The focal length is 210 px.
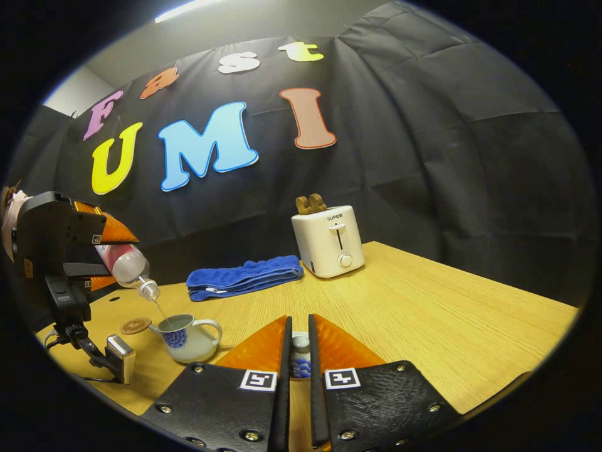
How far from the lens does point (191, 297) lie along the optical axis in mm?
445

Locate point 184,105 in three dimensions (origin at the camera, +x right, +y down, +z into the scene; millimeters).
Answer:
(-471, -561, 570)

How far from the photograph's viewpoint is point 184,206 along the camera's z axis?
592 mm

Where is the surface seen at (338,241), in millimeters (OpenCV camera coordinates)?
(82, 38, 432)

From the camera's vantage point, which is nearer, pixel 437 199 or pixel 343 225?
pixel 343 225

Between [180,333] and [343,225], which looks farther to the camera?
[343,225]

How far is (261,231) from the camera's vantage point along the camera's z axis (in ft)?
2.11

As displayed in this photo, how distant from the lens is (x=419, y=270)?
1.162ft

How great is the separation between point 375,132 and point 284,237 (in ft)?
1.82

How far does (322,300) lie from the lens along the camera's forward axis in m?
0.34

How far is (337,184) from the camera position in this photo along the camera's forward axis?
681 millimetres

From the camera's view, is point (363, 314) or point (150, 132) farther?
point (150, 132)

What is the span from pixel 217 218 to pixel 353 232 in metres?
0.43

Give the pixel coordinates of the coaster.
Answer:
(135, 325)

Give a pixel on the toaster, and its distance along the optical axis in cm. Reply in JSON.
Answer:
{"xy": [329, 240], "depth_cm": 43.0}

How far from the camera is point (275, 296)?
1.314 feet

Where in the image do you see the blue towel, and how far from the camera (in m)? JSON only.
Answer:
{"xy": [244, 277], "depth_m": 0.483}

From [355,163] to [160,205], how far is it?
723 millimetres

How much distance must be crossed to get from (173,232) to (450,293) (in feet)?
2.53

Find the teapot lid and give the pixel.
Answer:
(299,360)

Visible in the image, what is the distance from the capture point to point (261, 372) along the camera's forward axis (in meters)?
0.06
